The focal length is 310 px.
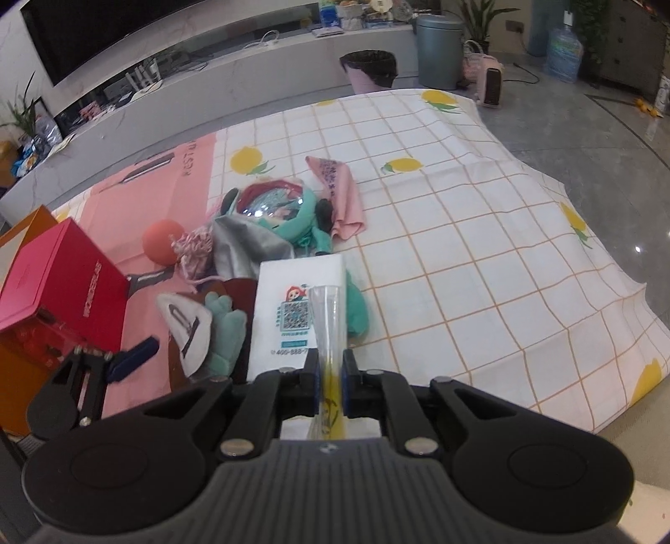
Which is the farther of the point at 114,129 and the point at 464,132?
the point at 114,129

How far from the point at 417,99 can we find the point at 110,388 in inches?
23.99

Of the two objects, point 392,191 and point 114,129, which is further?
point 114,129

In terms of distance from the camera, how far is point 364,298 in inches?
10.63

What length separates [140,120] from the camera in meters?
1.328

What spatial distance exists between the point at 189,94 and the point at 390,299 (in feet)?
5.393

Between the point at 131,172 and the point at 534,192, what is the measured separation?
643 millimetres

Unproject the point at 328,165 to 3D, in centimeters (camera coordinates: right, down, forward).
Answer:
(-0.3, -12.7, 32.5)

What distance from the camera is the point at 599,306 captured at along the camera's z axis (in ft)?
0.712

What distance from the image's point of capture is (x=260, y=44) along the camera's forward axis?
1315 millimetres

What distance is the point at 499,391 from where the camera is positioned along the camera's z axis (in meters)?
0.205

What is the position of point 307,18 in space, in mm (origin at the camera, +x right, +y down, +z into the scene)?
(-127, -1478, 1292)

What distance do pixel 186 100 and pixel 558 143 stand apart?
1.831 m

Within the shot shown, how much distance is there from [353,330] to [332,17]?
5.932ft

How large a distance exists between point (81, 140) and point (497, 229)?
2068 millimetres

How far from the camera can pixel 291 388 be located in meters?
0.092

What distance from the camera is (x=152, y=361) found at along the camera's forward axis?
265 millimetres

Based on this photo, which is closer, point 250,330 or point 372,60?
point 250,330

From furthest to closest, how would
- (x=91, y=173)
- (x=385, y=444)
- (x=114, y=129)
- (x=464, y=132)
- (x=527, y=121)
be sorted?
(x=91, y=173) → (x=114, y=129) → (x=527, y=121) → (x=464, y=132) → (x=385, y=444)

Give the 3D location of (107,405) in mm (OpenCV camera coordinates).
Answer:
(-228, 127, 243)

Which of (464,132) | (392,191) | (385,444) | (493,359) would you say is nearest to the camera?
(385,444)

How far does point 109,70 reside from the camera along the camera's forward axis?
1.168m

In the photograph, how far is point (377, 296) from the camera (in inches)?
10.63
